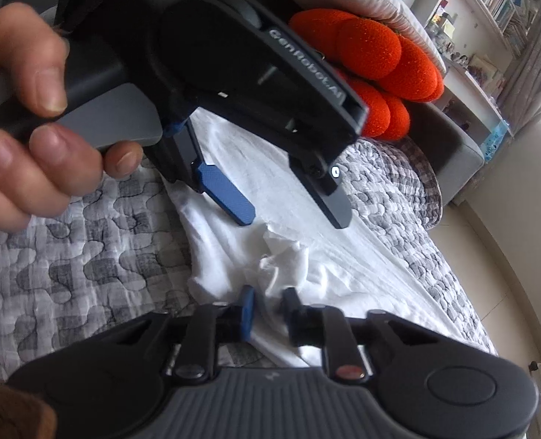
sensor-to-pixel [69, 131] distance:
0.076 meters.
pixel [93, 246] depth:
0.150 meters.
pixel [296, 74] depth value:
0.080 meters.
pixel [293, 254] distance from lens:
0.164 meters.
